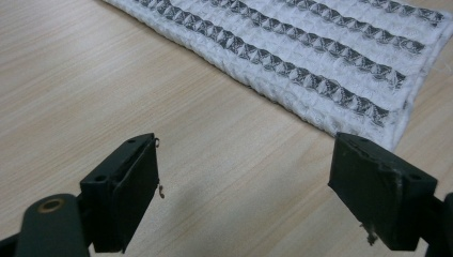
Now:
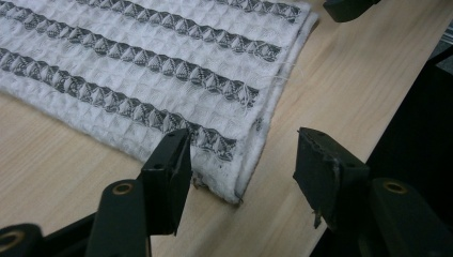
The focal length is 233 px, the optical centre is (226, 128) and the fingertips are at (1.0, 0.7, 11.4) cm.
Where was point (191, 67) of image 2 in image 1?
[341, 48]
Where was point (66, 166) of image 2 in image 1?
[225, 106]
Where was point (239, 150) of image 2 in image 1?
[391, 119]
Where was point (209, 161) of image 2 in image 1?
[365, 122]
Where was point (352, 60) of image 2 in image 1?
out of view
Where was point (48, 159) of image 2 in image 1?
[211, 97]
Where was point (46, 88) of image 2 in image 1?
[211, 42]
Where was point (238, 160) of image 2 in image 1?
[390, 127]
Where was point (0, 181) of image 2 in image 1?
[171, 106]
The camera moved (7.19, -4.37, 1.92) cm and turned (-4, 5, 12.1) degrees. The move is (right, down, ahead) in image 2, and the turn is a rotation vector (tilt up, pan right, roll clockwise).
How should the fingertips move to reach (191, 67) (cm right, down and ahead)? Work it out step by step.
In image 1: (341, 48)
Lens distortion: small
With the camera's turn undone = (341, 48) rotated by (4, -5, -12.1) degrees = (299, 12)
Parallax in x = 299 - 191 = 108 px
Pixels from centre = 299 - 226 = 73 px
Depth = (focal length · move right - pixels from centre · move ahead) / parallax = (233 · 7.19 - 73 · 1.92) / 108 = (1675.27 - 140.16) / 108 = 1535.11 / 108 = 14.2 cm
Right of the camera = (x - centre x) · depth / focal length = (191 - 226) · 14.2 / 233 = -2.1 cm
Down from the camera = (y - centre y) · depth / focal length = (67 - 128) · 14.2 / 233 = -3.7 cm
Offset = (right, down, depth) - fingertips = (-2.1, -3.7, 14.2) - (1.0, 0.7, 11.4) = (-3.1, -4.4, 2.8) cm
Between the fingers? no
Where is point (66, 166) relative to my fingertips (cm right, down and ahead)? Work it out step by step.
In image 1: (225, 106)
Lens distortion: small
With the camera's turn undone = (225, 106) rotated by (4, -5, -12.1) degrees = (198, 92)
Parallax in x = 198 - 66 = 132 px
Pixels from centre = 198 - 226 = -28 px
Depth = (focal length · move right - pixels from centre · move ahead) / parallax = (233 · 7.19 - (-28) · 1.92) / 132 = (1675.27 - (-53.76)) / 132 = 1729.03 / 132 = 13.1 cm
Right of the camera = (x - centre x) · depth / focal length = (66 - 226) · 13.1 / 233 = -9.0 cm
Down from the camera = (y - centre y) · depth / focal length = (166 - 128) · 13.1 / 233 = 2.1 cm
Offset = (right, down, depth) - fingertips = (-9.0, 2.1, 13.1) - (1.0, 0.7, 11.4) = (-10.0, 1.4, 1.7) cm
Between the fingers? no
